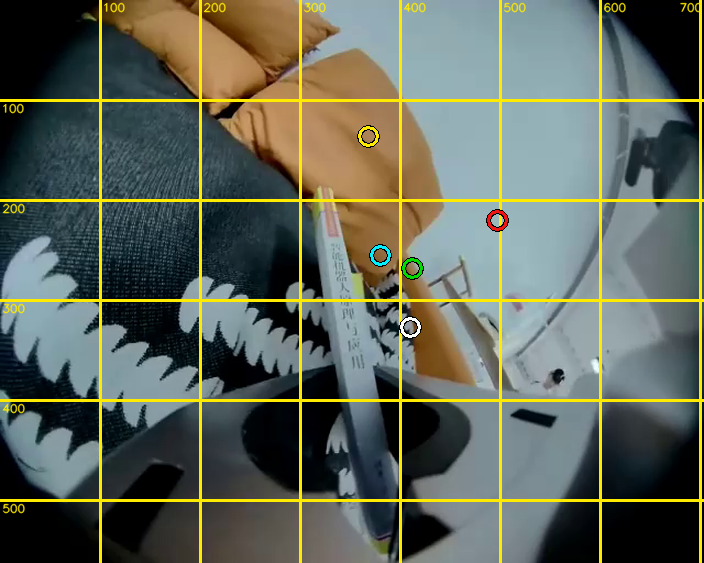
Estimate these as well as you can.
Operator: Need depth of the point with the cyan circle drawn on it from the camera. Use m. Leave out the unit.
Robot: 0.407
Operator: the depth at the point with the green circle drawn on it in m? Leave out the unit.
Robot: 0.534
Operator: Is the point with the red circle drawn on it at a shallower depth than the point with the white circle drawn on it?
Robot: no
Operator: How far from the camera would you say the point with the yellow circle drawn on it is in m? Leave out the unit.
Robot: 0.269
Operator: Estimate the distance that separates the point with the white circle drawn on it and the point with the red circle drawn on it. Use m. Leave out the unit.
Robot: 0.793
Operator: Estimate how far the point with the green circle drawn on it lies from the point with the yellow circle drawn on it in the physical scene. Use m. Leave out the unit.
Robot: 0.398
